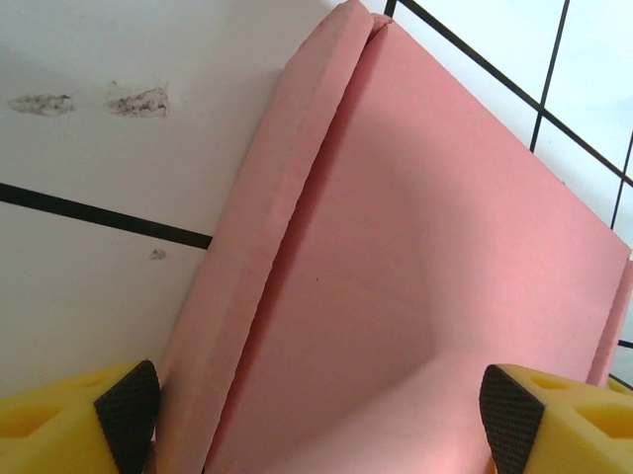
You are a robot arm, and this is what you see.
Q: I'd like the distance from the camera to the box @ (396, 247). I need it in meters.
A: 0.095 meters
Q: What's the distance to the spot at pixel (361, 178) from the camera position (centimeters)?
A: 8.7 centimeters
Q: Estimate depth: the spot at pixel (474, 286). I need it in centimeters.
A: 11.2 centimeters
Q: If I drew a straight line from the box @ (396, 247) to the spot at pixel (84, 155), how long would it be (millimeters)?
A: 77 millimeters
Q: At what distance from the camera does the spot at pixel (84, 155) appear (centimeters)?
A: 9.2 centimeters
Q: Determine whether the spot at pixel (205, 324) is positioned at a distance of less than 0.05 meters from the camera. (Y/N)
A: N
